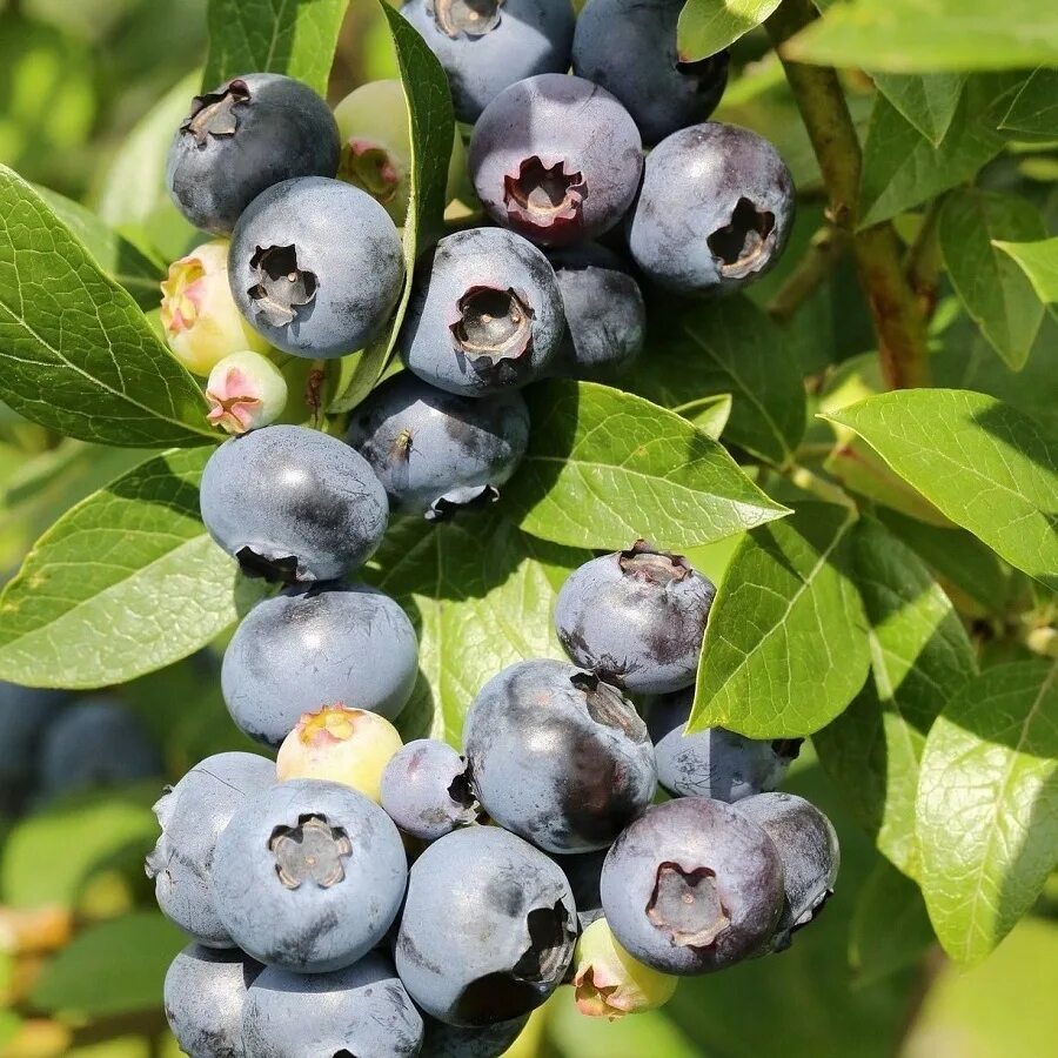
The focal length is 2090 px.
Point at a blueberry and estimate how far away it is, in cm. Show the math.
Location: (557, 756)
Edge pixels: (487, 683), (625, 824)
Span in pixels = √((625 - 487)² + (824 - 683)²) = 197 px
True span ≈ 1.5 cm
Depth = focal length × true span / span in pixels = 2090 × 1.5 / 197 = 15.9 cm
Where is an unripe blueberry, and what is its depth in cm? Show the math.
Location: (205, 310)
Edge pixels: (194, 249), (212, 369)
Span in pixels = √((212 - 194)² + (369 - 249)²) = 121 px
True span ≈ 1.0 cm
Depth = focal length × true span / span in pixels = 2090 × 1.0 / 121 = 17.3 cm
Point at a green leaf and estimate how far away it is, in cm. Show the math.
Location: (894, 689)
Edge pixels: (883, 851), (904, 548)
Span in pixels = √((904 - 883)² + (851 - 548)²) = 304 px
True span ≈ 2.8 cm
Depth = focal length × true span / span in pixels = 2090 × 2.8 / 304 = 19.2 cm
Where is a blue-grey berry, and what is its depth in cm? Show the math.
Location: (309, 876)
Edge pixels: (236, 942), (380, 810)
Span in pixels = √((380 - 236)² + (942 - 810)²) = 195 px
True span ≈ 1.4 cm
Depth = focal length × true span / span in pixels = 2090 × 1.4 / 195 = 15.0 cm
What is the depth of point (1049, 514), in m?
0.166
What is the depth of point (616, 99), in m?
0.177
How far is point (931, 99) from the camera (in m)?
0.169
